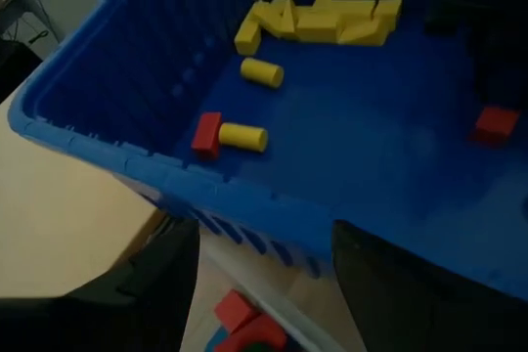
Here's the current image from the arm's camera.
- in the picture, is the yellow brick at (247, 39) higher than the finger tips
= yes
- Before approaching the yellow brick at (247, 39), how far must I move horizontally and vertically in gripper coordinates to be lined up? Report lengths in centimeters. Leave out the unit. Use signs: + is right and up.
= 0.1, 9.1
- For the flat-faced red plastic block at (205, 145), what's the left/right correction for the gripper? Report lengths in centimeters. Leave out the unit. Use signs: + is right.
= -5.7
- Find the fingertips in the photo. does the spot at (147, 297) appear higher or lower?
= lower
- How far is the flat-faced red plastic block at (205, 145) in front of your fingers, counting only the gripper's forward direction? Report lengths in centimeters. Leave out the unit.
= 32.3
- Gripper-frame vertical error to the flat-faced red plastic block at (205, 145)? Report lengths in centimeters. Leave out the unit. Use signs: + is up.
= -4.9
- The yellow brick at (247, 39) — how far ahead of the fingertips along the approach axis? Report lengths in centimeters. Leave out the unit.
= 44.0
